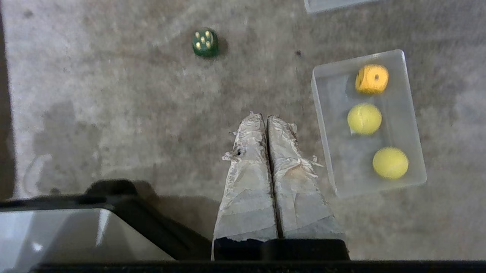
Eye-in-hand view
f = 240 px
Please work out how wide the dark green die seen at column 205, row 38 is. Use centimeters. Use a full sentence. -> Width-wise, the dark green die seen at column 205, row 38 comes in at 5.6 centimeters.
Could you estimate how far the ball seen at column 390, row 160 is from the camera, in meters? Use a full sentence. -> Looking through the camera, the ball seen at column 390, row 160 is about 0.491 meters away.
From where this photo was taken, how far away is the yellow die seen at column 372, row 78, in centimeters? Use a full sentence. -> In camera coordinates, the yellow die seen at column 372, row 78 has a depth of 49.5 centimeters.
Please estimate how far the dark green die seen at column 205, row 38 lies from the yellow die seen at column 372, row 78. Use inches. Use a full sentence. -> A straight line from the dark green die seen at column 205, row 38 to the yellow die seen at column 372, row 78 would be 14.3 inches long.
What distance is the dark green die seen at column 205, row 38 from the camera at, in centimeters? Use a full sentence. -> Looking through the camera, the dark green die seen at column 205, row 38 is about 52.5 centimeters away.
